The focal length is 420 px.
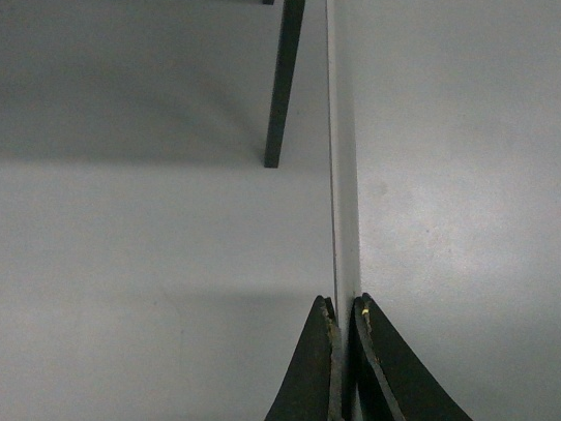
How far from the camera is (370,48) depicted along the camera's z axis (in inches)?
4.97

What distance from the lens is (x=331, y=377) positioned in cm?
7.3

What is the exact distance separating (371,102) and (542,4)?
7.6 cm

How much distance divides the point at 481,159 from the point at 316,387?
0.277ft

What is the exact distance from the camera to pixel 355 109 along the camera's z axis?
0.122m

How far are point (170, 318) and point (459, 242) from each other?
86.9 cm

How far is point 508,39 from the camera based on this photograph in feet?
0.436

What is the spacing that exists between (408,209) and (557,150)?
0.054 m

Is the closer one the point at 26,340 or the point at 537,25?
the point at 537,25

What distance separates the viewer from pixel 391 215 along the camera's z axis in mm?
111

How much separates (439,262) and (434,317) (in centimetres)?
1.5

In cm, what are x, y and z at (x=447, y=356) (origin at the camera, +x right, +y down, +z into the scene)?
(4.4, 3.9, 10.7)

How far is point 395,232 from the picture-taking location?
10.9 centimetres

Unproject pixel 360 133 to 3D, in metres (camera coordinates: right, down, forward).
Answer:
(0.023, -0.022, 0.121)

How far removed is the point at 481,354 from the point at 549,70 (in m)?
0.094

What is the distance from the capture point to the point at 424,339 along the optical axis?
108mm

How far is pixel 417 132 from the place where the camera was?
0.397 ft

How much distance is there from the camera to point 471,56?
12.9cm

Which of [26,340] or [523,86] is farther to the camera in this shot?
[26,340]

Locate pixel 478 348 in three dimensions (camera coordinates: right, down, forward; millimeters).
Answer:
(52, 36, 106)

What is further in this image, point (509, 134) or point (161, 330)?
point (161, 330)
